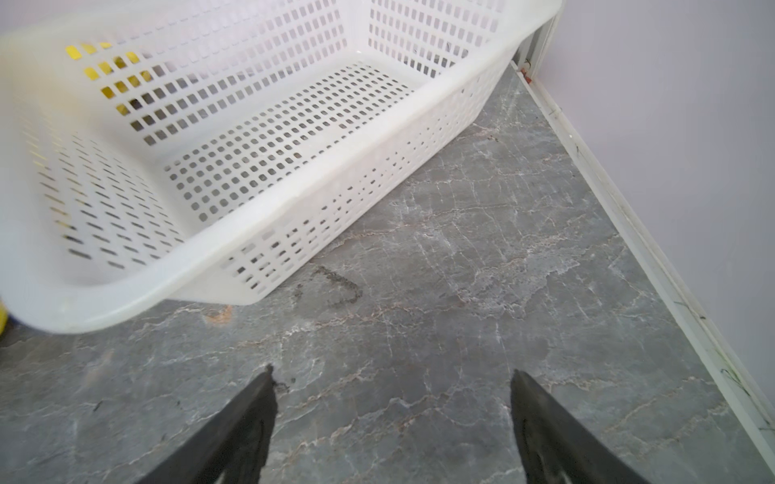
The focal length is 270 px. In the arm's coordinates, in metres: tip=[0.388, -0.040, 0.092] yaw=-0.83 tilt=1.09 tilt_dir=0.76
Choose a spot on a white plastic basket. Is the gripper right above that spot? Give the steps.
White plastic basket: pixel (251, 218)
Going straight down, the gripper lands at: (394, 414)
Offset right in the image ≈ -0.053 m
Offset up in the image ≈ 0.054 m
Image right, in the arm's axes = (cos(yaw), sin(yaw)) = (cos(-0.83), sin(-0.83)) = (0.675, -0.738)
Image up, in the arm's axes = (-sin(yaw), cos(yaw)) = (0.738, 0.675)
Move = offset right × image right + offset up × image up = -0.053 × (0.675, -0.738) + 0.054 × (0.738, 0.675) = (0.004, 0.076) m
New position = tip + move = (0.388, -0.040) + (0.004, 0.076) = (0.392, 0.036) m
Length of the move = √(0.004² + 0.076²) = 0.076 m
Lined up (within 0.02 m)? 0.076 ≥ 0.02, so no
